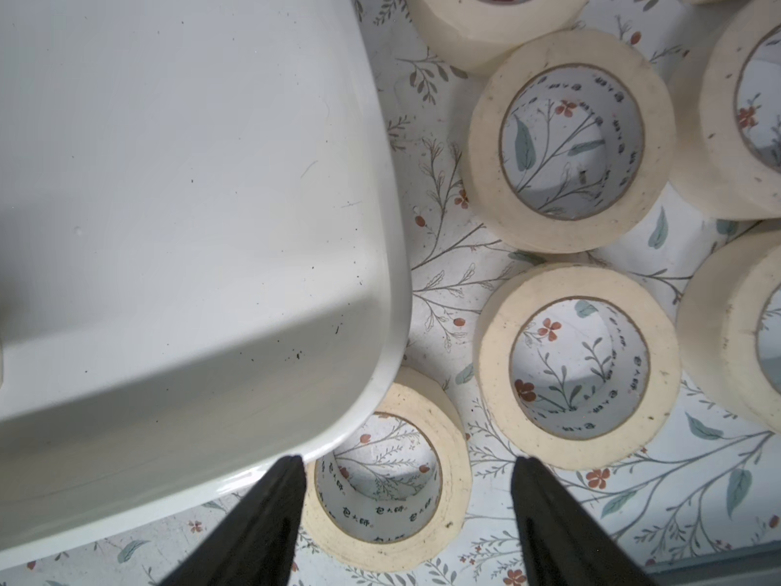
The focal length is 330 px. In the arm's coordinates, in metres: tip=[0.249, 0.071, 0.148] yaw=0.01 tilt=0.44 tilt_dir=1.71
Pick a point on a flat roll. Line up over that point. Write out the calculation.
Flat roll: pixel (388, 476)
Where the gripper would land: (426, 357)
Offset right in the image ≈ -0.028 m
Offset up in the image ≈ -0.084 m
Image right, in the arm's axes = (cos(yaw), sin(yaw)) = (cos(0.01), sin(0.01)) = (1.000, 0.010)
Image up, in the arm's axes = (-sin(yaw), cos(yaw)) = (-0.010, 1.000)
Move = offset right * image right + offset up * image up = -0.028 * (1.000, 0.010) + (-0.084) * (-0.010, 1.000) = (-0.027, -0.084) m
Goal = tip + move = (0.249, 0.071) + (-0.027, -0.084) = (0.222, -0.013) m
Distance to move = sqrt((-0.027)^2 + (-0.084)^2) = 0.088 m
Lined up already (within 0.02 m)? 0.088 >= 0.02, so no
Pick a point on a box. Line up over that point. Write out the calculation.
Box: pixel (221, 254)
Where the gripper would land: (426, 357)
Offset right in the image ≈ -0.148 m
Offset up in the image ≈ 0.068 m
Image right, in the arm's axes = (cos(yaw), sin(yaw)) = (cos(0.01), sin(0.01)) = (1.000, 0.010)
Image up, in the arm's axes = (-sin(yaw), cos(yaw)) = (-0.010, 1.000)
Move = offset right * image right + offset up * image up = -0.148 * (1.000, 0.010) + 0.068 * (-0.010, 1.000) = (-0.149, 0.067) m
Goal = tip + move = (0.249, 0.071) + (-0.149, 0.067) = (0.100, 0.138) m
Distance to move = sqrt((-0.149)^2 + 0.067^2) = 0.163 m
Lined up already (within 0.02 m)? 0.163 >= 0.02, so no
